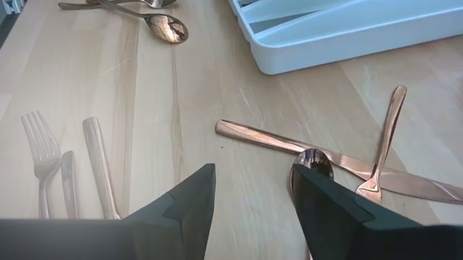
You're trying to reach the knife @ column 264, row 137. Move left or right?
Right

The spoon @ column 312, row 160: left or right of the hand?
Right

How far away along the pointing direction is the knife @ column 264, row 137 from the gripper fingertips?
107 millimeters

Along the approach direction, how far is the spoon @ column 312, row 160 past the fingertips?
69 millimeters

